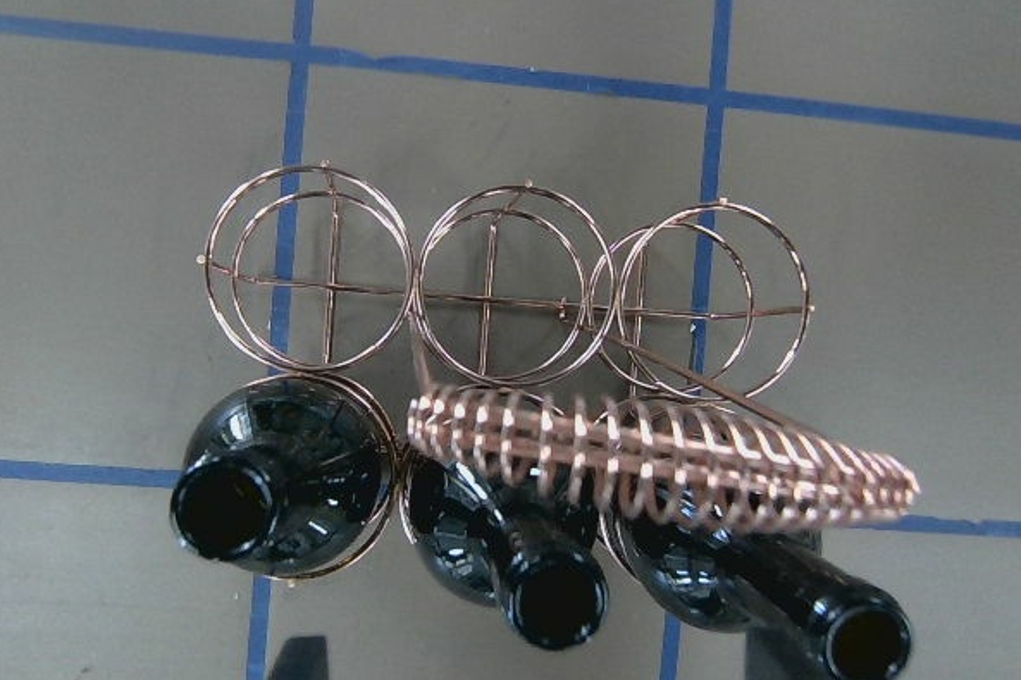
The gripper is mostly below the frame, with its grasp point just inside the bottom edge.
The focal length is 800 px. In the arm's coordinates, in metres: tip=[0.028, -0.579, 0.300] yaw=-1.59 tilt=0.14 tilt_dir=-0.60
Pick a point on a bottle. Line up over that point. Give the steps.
Bottle: pixel (247, 484)
Spot straight below the gripper: (508, 598)
Error right in the image: about -0.064 m
Error up in the image: about 0.032 m
Image right, in the arm's axes = (cos(yaw), sin(yaw)) = (cos(-1.59), sin(-1.59)) = (-0.019, -1.000)
Image up, in the arm's axes = (-sin(yaw), cos(yaw)) = (1.000, -0.019)
Move = error right * image right + error up * image up = -0.064 * (-0.019, -1.000) + 0.032 * (1.000, -0.019) = (0.033, 0.063) m
Target = tip + move = (0.028, -0.579) + (0.033, 0.063) = (0.061, -0.516) m
Length of the move = sqrt(0.033^2 + 0.063^2) = 0.071 m
Lined up before moving (within 0.02 m)? 0.071 >= 0.02, so no
